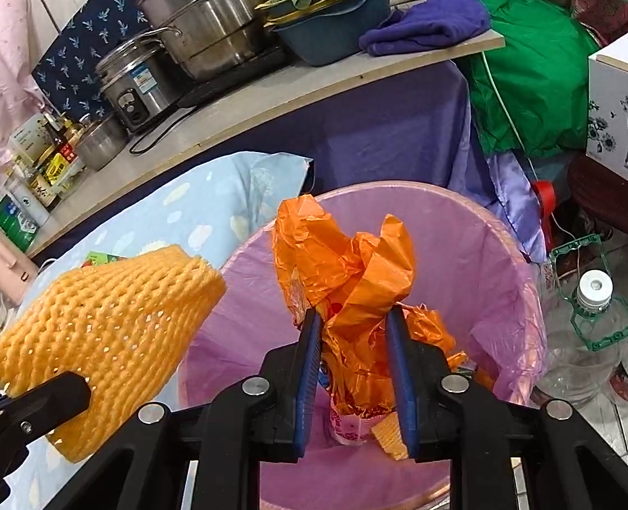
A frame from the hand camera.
Prompt: Straight-line distance, the surface at (400,74) to the surface at (566,141)? Reply in plain English.
Response: The surface at (400,74) and the surface at (566,141) are 344 millimeters apart.

Prompt: How far off is the surface at (367,111) from whoever took this picture? Reply in plain English.
Response: The surface at (367,111) sits 570 millimeters from the camera.

Prompt: Tell me the distance from the camera to the surface at (100,419). Reply in plain English.
Response: Relative to the camera, the surface at (100,419) sits at a depth of 123 millimeters.

Prompt: How far does the surface at (561,240) lie from the point of view of this shot? Reply in plain English.
Response: The image puts the surface at (561,240) at a depth of 692 millimeters.

Prompt: Estimate how far the surface at (561,240) lies from the surface at (588,172) in the physical scene. Reply in plain English.
Response: The distance from the surface at (588,172) to the surface at (561,240) is 242 millimeters.

Prompt: please estimate depth for the surface at (400,74)
Reply in plain English.
Response: The surface at (400,74) sits 515 millimeters from the camera.

Prompt: How much distance separates the camera from the surface at (588,172)? Reply in plain English.
Response: The depth of the surface at (588,172) is 501 millimeters.

